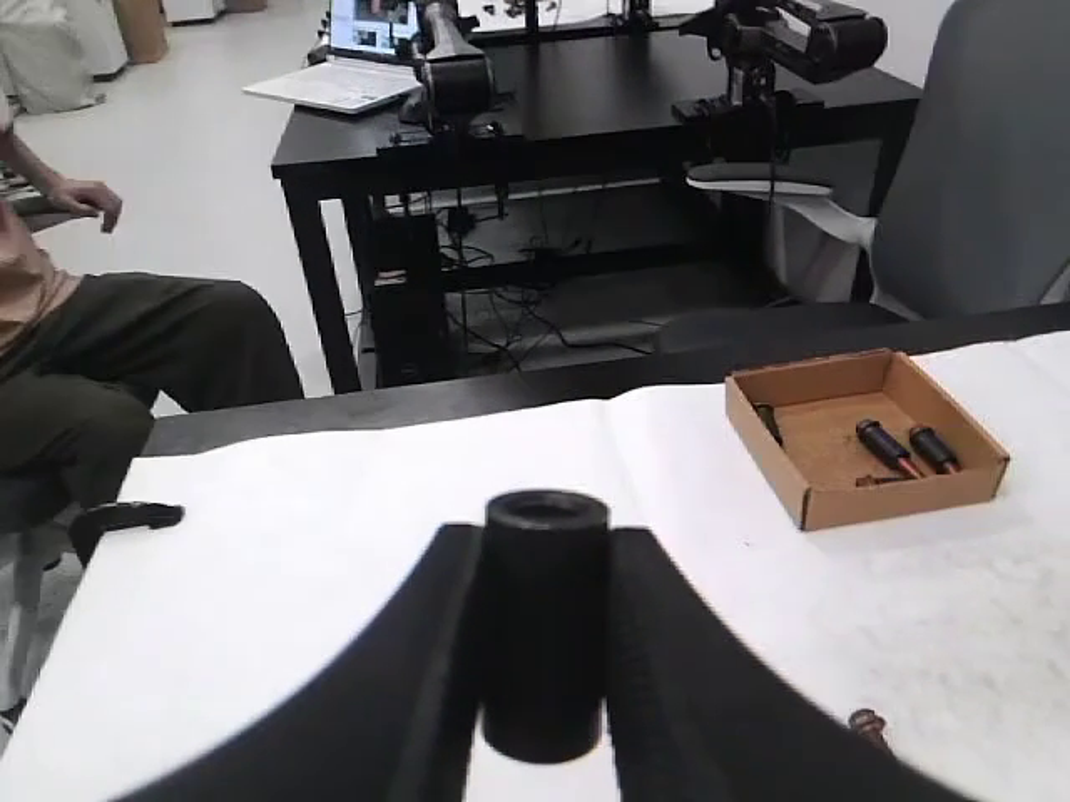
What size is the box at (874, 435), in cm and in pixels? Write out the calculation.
True span: about 16.5 cm
Endpoints: (752, 454), (974, 420)
Span in the image = sqrt((974 - 752)^2 + (454 - 420)^2) = 225 px
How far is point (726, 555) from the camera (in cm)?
58.0
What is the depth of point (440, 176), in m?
1.432
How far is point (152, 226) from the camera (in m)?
3.080
